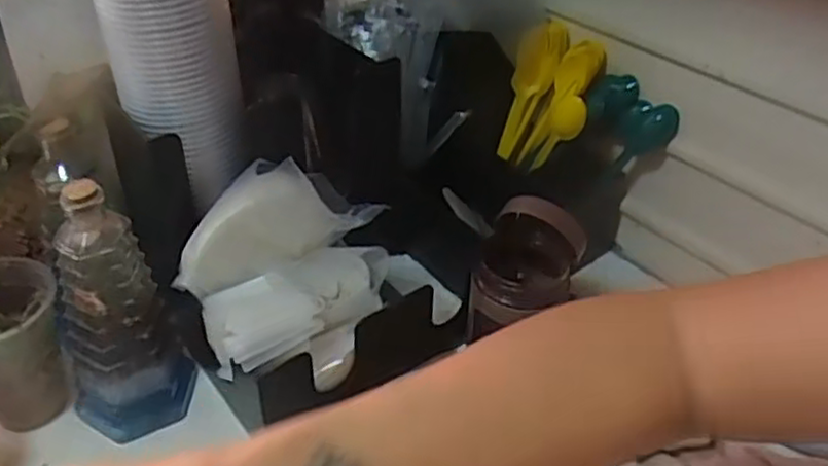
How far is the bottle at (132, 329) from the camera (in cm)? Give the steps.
Opposite edges: (66, 183), (175, 423)
True size ≈ 19.8 cm
Size in the image = √((175 − 66)² + (423 − 183)²) = 264 px
Focal length ≈ 720 px
Distance from the camera = focal length × true size ÷ size in the image = 720 × 19.8 ÷ 264 = 54.0 cm
